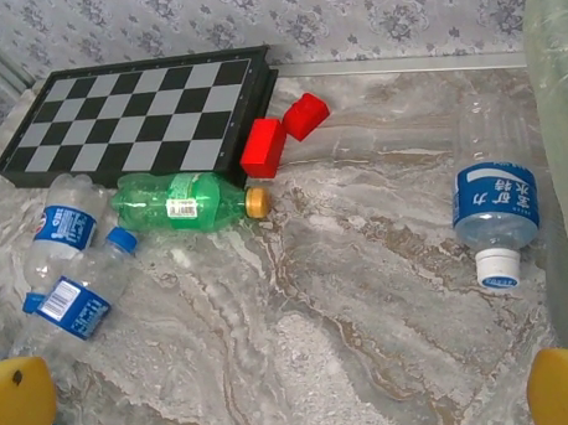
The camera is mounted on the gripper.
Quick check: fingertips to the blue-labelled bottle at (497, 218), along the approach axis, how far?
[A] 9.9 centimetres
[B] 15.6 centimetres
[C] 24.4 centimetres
C
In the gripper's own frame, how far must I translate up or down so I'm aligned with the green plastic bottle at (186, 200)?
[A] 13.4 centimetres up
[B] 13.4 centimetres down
B
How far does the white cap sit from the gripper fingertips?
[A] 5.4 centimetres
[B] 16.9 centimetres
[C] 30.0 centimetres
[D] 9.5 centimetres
C
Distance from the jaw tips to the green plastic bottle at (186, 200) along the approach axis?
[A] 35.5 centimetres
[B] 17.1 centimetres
A
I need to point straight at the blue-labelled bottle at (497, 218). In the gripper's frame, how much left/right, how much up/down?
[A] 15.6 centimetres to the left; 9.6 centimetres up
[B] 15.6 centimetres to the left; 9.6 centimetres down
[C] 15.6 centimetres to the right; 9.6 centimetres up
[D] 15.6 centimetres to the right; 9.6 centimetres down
D
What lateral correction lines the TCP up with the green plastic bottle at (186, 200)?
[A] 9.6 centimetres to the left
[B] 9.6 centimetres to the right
A
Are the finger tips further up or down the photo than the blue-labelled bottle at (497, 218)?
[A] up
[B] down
B
